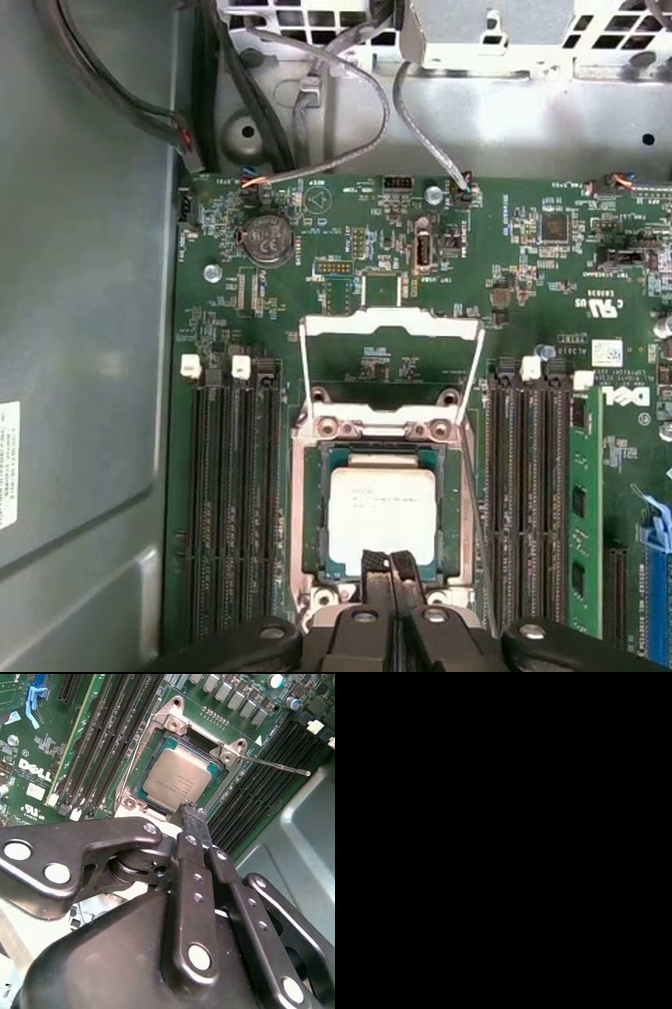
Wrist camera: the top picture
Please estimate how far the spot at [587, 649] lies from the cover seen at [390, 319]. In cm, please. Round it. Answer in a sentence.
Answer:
The segment joining the spot at [587, 649] and the cover seen at [390, 319] has a length of 11 centimeters.
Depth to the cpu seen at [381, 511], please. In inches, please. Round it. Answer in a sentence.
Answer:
The cpu seen at [381, 511] has a depth from the camera of 9 inches.
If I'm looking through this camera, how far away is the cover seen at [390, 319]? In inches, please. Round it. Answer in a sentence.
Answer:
The distance between the lens and the cover seen at [390, 319] is 7 inches.
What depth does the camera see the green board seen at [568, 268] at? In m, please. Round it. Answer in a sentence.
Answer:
The camera sees the green board seen at [568, 268] at a depth of 0.23 meters.
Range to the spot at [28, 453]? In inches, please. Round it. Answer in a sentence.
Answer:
The spot at [28, 453] sits 6 inches from the camera.
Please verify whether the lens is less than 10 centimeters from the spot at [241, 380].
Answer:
No
